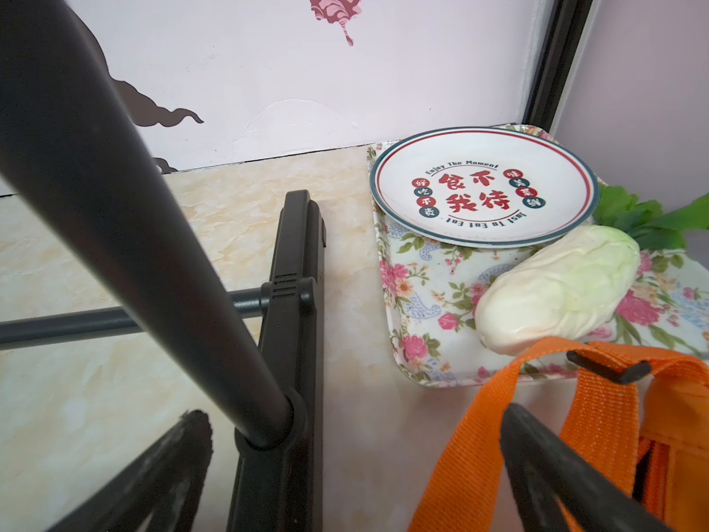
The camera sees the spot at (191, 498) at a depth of 85mm.
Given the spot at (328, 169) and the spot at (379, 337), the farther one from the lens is the spot at (328, 169).
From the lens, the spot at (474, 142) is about 365mm away.
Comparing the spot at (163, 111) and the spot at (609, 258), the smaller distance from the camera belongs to the spot at (609, 258).
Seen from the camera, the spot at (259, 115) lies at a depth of 436mm.
